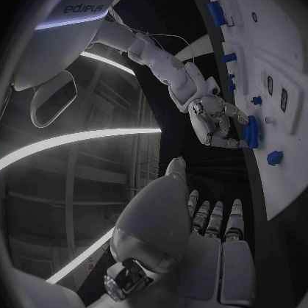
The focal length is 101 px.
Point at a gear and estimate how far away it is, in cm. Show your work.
Position in the image: (251, 132)
Endpoints: (251, 115), (251, 148)
Apparent size = 148 - 115 = 33 px
True size: about 6.4 cm
Distance from the camera = focal length * true size / apparent size = 101 * 6.4 / 33 = 19.6 cm
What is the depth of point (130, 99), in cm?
264.2
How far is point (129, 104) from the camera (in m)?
2.56
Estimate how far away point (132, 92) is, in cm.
265.5
